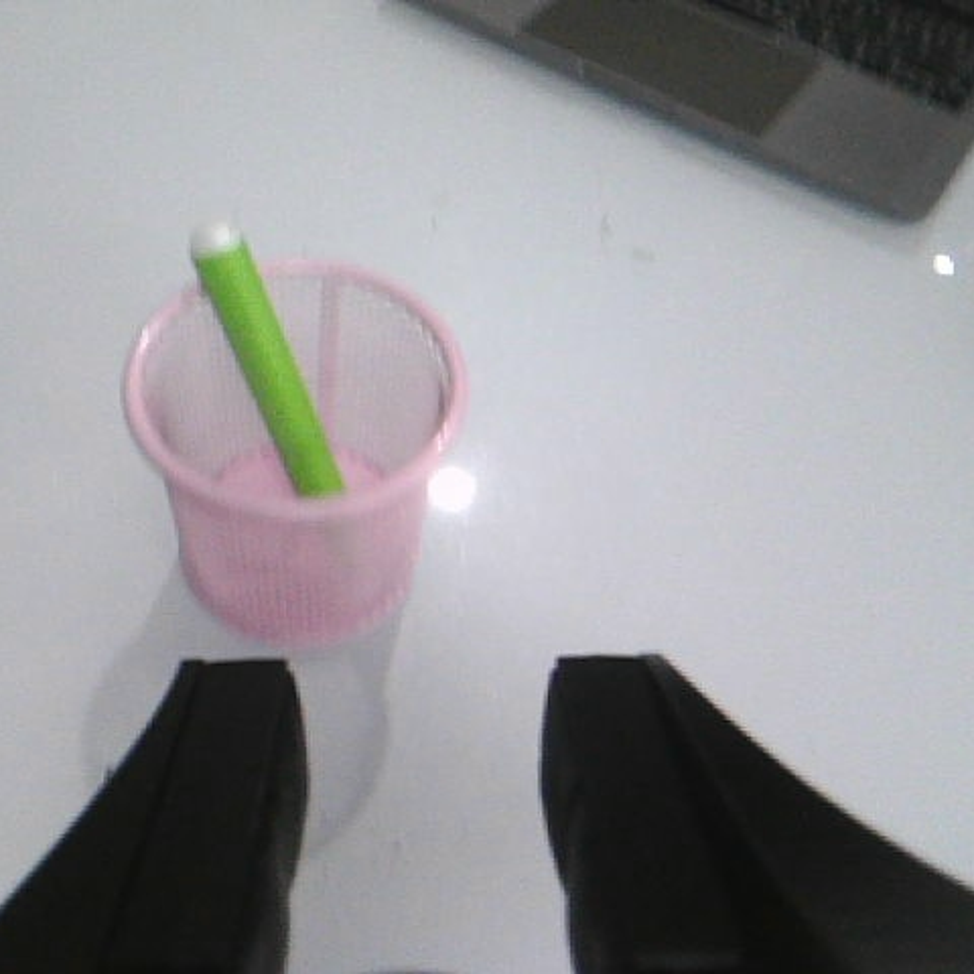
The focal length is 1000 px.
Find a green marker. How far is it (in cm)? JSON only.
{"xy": [228, 272], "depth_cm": 26.1}
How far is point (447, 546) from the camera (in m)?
0.350
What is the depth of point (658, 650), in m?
0.334
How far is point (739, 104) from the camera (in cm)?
48.4
